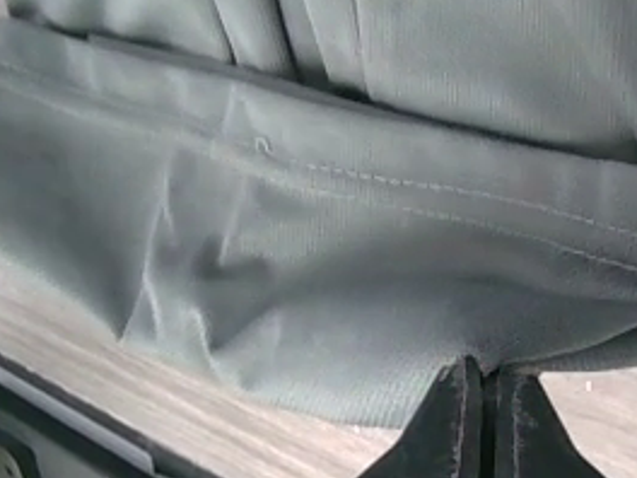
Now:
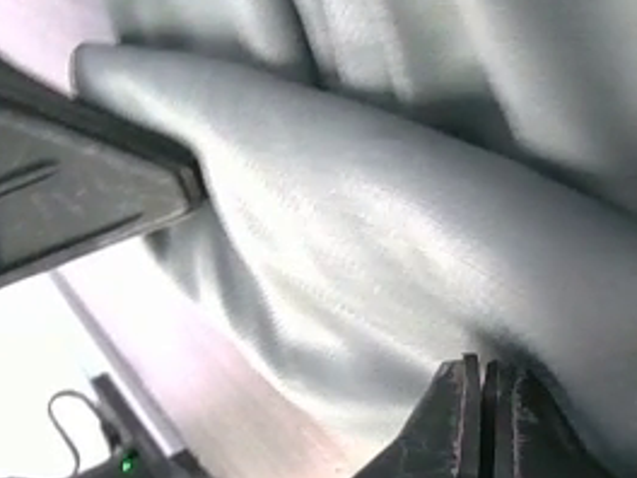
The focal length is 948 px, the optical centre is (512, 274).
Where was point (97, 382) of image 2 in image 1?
out of view
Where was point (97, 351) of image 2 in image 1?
out of view
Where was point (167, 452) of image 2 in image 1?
out of view
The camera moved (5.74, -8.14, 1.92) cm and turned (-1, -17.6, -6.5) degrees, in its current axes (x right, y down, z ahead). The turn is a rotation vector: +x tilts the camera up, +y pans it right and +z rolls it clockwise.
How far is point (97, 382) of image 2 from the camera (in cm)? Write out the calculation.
Match in image 1: out of view, so can't triangulate
Depth by eye: about 61.2 cm
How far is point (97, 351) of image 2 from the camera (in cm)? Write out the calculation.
Match in image 1: out of view, so can't triangulate
Depth by eye: about 60.8 cm
